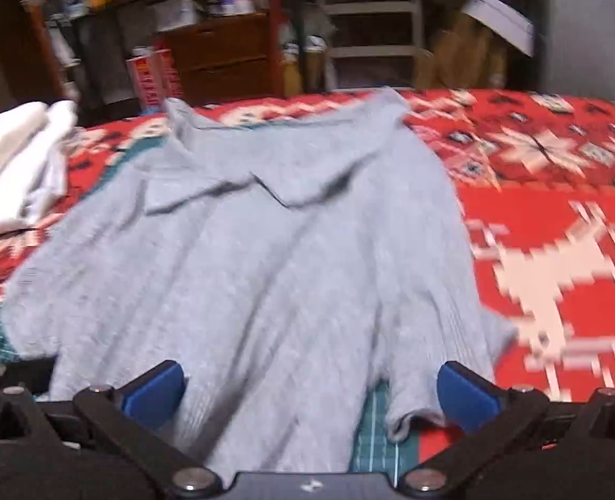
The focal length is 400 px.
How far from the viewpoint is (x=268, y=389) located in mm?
169

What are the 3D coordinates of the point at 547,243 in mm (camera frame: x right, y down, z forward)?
(152, -6, 216)

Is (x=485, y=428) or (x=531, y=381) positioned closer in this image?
(x=485, y=428)

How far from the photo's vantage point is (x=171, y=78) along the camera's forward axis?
5.688 feet

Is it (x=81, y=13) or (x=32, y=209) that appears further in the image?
(x=81, y=13)

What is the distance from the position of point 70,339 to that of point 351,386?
0.165 metres

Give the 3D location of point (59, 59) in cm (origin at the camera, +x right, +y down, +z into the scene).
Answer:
(-120.2, -93.8, 146.4)

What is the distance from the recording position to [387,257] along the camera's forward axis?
22.3cm

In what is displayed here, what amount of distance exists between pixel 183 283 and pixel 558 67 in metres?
1.601

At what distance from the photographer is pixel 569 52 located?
3.710 ft

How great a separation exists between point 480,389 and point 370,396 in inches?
2.78

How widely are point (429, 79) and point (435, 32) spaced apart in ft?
0.797

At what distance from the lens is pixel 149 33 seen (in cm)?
180.3

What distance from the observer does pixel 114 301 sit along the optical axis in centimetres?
22.5

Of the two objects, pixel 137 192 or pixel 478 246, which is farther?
pixel 137 192

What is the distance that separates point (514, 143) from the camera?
31.5 centimetres

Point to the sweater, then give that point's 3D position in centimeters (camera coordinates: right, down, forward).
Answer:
(244, 265), at (-3.8, 0.9, 23.4)

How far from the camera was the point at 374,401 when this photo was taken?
158mm
